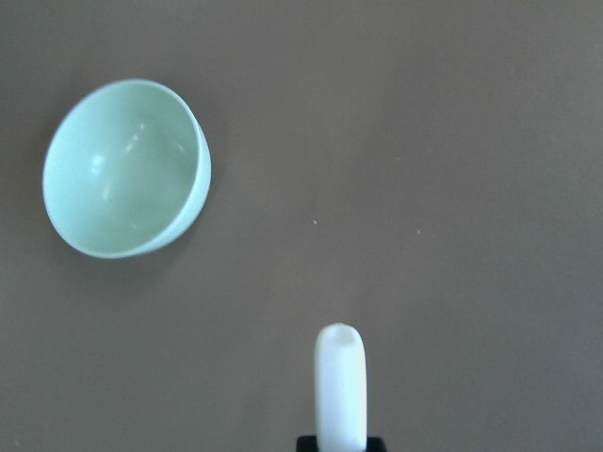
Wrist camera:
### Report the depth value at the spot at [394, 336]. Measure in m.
Its depth is about 0.304 m.

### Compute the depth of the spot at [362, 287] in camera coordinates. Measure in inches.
Estimated at 12.4 in.

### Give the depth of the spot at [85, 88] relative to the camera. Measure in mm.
The camera is 412 mm from the spot at [85, 88].

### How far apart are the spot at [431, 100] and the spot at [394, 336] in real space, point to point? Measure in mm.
Around 177 mm, point to point.

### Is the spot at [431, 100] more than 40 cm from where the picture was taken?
No.

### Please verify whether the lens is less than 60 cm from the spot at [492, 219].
Yes.

